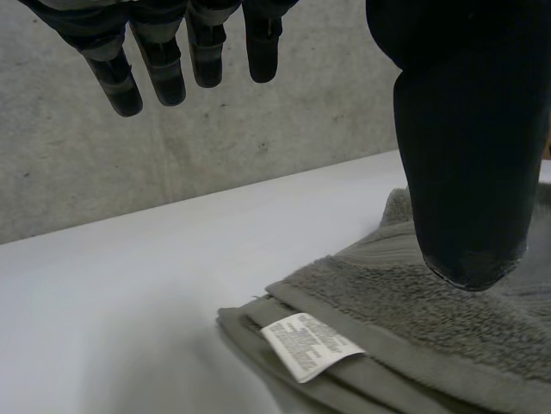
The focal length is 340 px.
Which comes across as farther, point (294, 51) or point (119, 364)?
point (294, 51)

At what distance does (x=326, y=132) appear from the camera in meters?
0.797

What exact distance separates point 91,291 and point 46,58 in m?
0.389

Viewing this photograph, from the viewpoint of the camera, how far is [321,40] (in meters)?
0.735

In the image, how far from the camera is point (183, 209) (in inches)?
23.57

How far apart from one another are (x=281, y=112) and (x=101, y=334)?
568 mm

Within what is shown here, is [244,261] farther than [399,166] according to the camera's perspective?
No

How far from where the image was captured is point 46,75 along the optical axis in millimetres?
515

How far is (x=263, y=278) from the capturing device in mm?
339

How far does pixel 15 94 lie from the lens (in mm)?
501

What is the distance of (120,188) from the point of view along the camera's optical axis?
603mm

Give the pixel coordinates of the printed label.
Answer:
(309, 345)

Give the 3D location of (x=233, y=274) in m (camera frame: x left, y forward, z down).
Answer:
(0.044, 0.351, 0.067)

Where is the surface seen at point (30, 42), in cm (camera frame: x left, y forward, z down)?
(36.5, 49.7, -24.8)

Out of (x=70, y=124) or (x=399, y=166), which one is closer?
(x=70, y=124)

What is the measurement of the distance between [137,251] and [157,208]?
20.3cm

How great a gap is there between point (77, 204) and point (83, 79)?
20.6 cm

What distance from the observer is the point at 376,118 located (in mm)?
863
